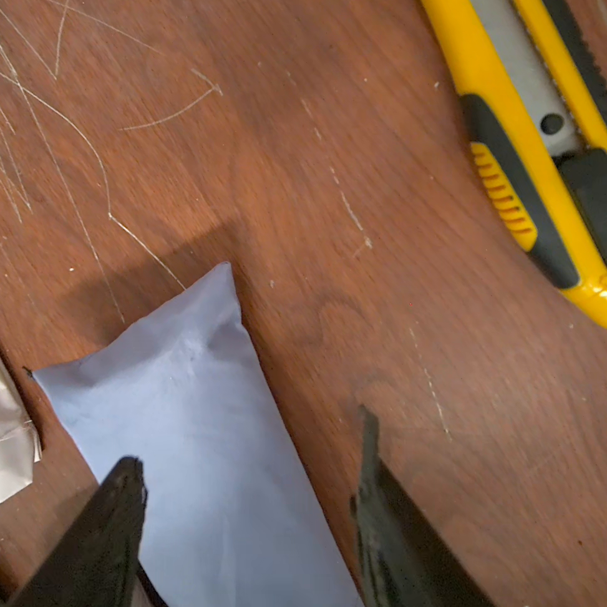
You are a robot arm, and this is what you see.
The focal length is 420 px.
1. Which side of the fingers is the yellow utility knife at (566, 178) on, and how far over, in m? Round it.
About 0.09m right.
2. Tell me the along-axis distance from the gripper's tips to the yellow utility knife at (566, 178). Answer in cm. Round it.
5cm.
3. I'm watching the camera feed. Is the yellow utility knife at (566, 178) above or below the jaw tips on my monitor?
The yellow utility knife at (566, 178) appears above the jaw tips in the photo.
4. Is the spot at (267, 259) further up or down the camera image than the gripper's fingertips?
The spot at (267, 259) is further up in the camera image.
